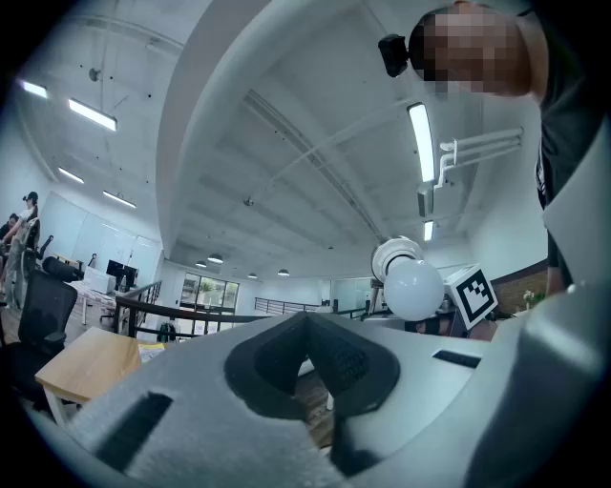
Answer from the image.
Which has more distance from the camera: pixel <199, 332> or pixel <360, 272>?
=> pixel <199, 332>
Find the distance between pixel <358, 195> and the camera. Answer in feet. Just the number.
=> 9.7
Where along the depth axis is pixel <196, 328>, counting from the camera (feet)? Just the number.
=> 21.2
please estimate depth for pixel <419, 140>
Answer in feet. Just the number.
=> 3.9
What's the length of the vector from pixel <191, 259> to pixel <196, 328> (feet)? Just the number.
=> 13.5
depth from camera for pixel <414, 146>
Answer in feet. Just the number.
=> 5.9
